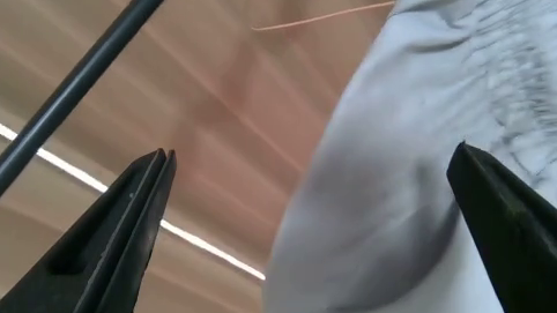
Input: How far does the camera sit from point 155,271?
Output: ~69.4 cm
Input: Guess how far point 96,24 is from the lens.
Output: ~53.8 cm
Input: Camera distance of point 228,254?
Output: ~76.6 cm
